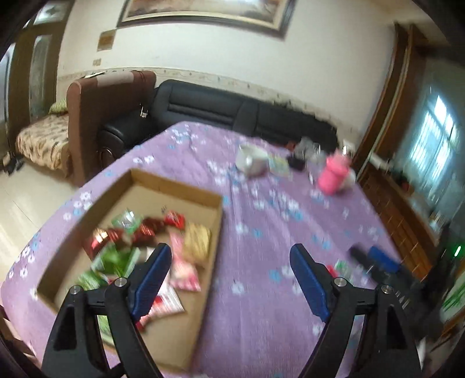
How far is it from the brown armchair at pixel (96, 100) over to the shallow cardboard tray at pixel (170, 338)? 1.363 m
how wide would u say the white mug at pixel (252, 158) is 0.086 m
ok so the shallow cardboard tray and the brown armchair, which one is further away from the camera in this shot The brown armchair
